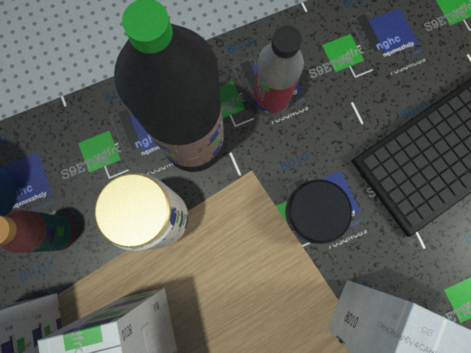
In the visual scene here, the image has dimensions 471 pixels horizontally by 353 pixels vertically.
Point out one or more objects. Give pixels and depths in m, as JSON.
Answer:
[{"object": "jar", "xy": [140, 212], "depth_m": 0.388}, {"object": "bottle", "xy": [36, 232], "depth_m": 0.425}]

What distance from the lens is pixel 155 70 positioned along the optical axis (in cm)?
27.5

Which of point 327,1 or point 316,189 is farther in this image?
point 327,1

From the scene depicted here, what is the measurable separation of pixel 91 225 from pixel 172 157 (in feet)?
0.545

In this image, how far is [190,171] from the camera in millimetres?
544

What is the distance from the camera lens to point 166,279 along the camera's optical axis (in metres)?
0.520

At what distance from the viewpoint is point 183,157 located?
0.451 metres

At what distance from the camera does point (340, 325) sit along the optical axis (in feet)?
1.540

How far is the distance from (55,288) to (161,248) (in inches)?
5.95

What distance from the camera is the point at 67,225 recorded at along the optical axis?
505 millimetres

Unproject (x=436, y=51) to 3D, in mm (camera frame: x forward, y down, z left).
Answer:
(579, -189, -304)

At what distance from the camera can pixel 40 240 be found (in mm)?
436

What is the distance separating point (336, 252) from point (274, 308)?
114 mm

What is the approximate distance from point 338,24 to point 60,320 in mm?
580

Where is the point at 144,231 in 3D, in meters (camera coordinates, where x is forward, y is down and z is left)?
(0.385, 0.055, 0.091)

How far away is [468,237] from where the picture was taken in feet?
1.749

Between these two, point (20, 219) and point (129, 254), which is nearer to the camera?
point (20, 219)
